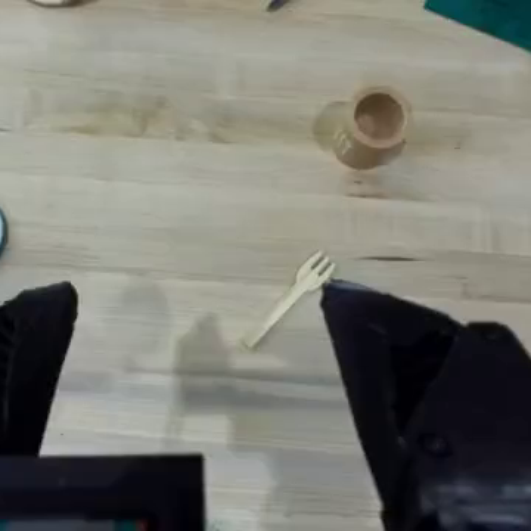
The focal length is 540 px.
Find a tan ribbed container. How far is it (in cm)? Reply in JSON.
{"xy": [370, 137], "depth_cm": 50.5}
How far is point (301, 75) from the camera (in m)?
0.541
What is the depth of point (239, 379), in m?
0.495
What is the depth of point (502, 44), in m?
0.542
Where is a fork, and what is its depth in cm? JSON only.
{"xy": [314, 272], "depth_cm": 50.5}
